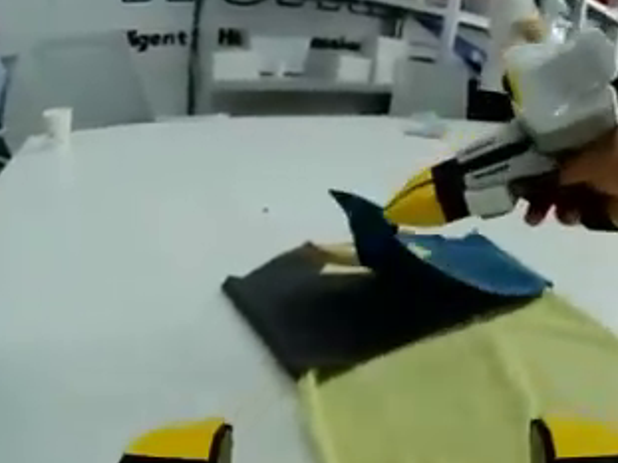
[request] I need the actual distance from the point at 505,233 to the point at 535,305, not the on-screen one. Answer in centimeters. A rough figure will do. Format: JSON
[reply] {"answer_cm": 19}
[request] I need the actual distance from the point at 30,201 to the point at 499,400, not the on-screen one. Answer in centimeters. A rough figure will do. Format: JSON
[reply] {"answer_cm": 69}
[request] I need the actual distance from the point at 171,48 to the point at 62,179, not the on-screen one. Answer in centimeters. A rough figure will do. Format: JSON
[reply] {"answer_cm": 207}
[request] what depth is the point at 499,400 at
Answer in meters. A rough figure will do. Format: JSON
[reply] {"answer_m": 0.30}
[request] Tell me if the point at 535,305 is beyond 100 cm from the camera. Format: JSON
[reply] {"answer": false}
